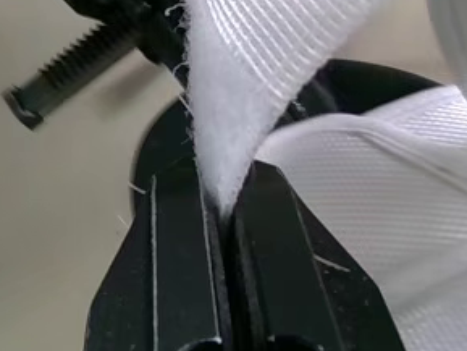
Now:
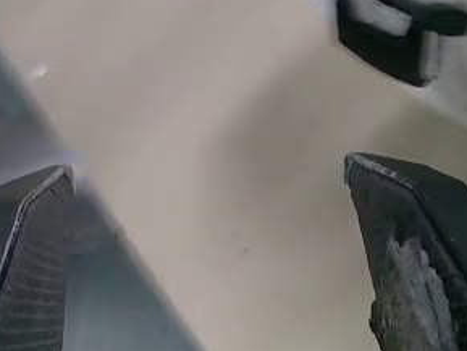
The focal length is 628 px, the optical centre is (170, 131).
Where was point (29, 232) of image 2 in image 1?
on the gripper
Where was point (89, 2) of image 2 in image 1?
[7, 157]
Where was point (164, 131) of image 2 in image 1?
[12, 317]
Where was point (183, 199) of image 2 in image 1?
out of view
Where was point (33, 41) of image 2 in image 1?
out of view
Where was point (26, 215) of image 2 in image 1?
on the gripper
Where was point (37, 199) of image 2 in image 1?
on the gripper
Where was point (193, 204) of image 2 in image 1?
out of view
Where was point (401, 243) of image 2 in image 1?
on the gripper
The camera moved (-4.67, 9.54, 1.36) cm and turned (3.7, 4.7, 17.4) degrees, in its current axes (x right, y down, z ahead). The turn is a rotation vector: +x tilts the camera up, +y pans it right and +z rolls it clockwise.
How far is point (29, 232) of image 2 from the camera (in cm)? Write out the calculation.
Match in image 1: it moves with the camera, so can't triangulate
Estimated depth ≈ 7.9 cm
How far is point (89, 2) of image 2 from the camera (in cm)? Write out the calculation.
Match in image 1: (7, 157)
Lens distortion: small
Without the rotation = (7, 157) rotated by (-3.7, -4.7, -17.4) degrees = (-28, 255)
Disparity in y = 255 - 2 = 253 px
Pixels from centre = 255 - 131 = 124 px
Depth = (focal length · move down - pixels from centre · move ahead) / disparity = (628 · 9.54 - 124 · 1.36) / 253 = (5991.12 - 168.64) / 253 = 5822.48 / 253 = 23.0 cm
